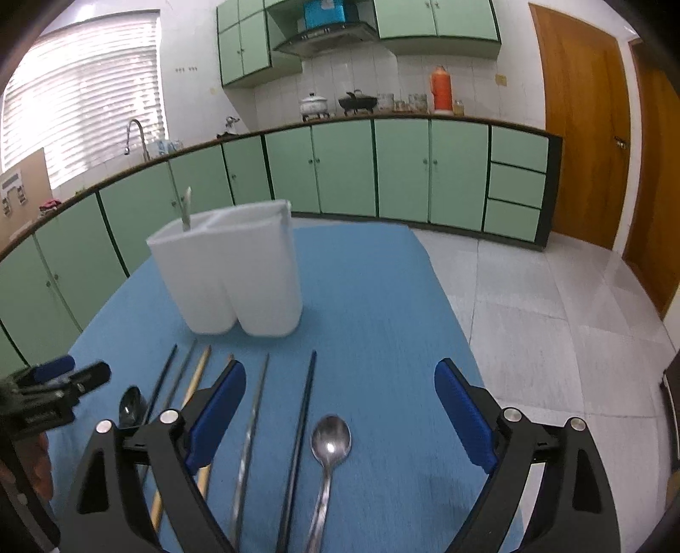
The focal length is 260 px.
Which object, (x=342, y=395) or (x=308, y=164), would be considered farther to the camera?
(x=308, y=164)

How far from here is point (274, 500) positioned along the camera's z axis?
0.129 metres

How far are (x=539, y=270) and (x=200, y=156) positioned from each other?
7.291ft

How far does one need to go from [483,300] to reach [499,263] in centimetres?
41.3

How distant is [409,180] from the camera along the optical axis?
5.082 feet

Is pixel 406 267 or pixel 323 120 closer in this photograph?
pixel 406 267

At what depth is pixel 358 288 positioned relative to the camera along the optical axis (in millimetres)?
322

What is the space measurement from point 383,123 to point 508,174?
32.91 inches

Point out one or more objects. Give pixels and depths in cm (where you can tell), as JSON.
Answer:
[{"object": "brown cardboard panel", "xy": [37, 178]}, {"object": "steel spoon", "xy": [330, 438], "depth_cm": 16.3}]

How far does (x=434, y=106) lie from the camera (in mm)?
1261

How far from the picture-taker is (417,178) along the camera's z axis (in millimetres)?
1514

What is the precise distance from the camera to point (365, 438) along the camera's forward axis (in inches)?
6.59

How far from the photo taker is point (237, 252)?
0.686ft

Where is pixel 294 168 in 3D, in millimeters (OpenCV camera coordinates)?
(-357, -961, 1885)

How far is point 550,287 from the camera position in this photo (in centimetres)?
106.3

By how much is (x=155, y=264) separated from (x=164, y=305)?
194mm

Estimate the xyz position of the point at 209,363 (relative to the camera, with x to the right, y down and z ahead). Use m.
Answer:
(-0.133, 0.075, 0.236)

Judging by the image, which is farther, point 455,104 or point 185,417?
point 455,104
